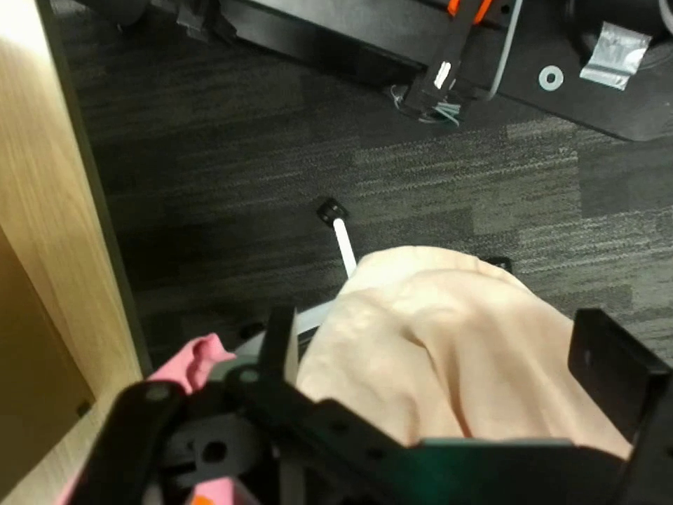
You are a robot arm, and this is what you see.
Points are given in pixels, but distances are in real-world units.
the spot at (601, 38) ↔ the spot at (174, 236) distance: 44 inches
the spot at (106, 280) depth (from camera): 22 inches
the spot at (331, 86) depth: 49 inches
distance between the spot at (331, 86) and the spot at (106, 280): 33 inches
the spot at (229, 275) behind the spot at (601, 38) (depth): 36 inches
camera-to-spot at (174, 236) distance: 52 inches
farther one between the spot at (289, 330) and the spot at (616, 50): The spot at (616, 50)
